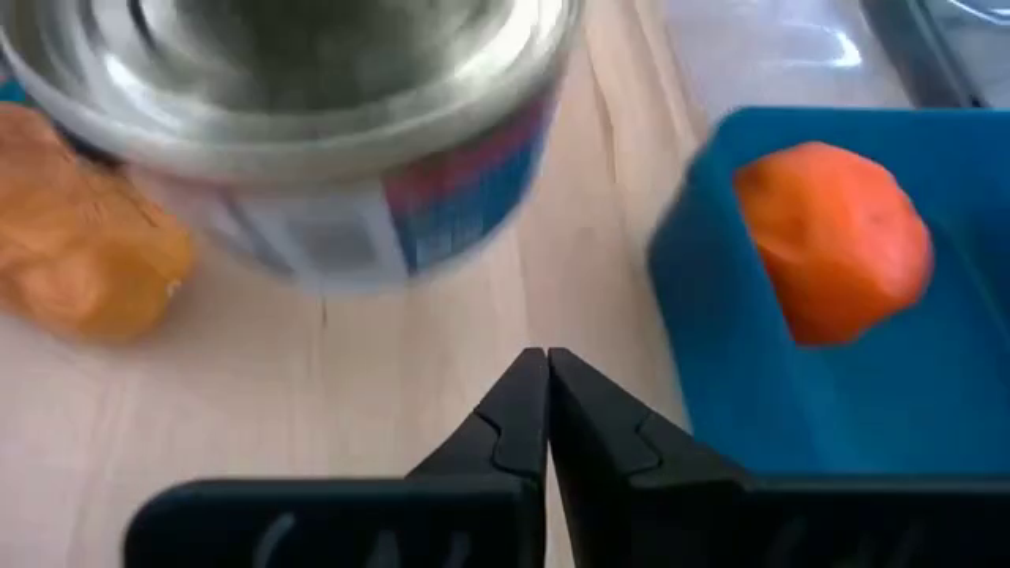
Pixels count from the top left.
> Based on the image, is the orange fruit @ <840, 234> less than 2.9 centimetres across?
Nope
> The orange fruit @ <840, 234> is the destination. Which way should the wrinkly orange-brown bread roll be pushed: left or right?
Right
